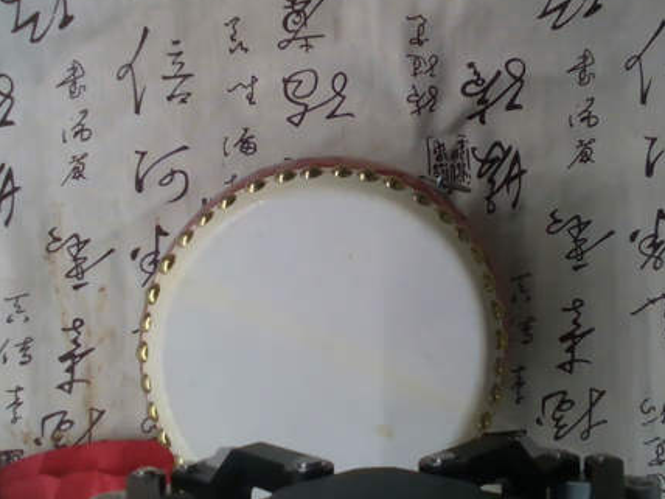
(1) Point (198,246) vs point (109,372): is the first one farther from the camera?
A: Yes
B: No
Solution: B
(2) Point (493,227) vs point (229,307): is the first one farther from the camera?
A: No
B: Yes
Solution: B
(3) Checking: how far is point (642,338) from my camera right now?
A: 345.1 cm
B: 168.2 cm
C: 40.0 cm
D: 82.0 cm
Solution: C
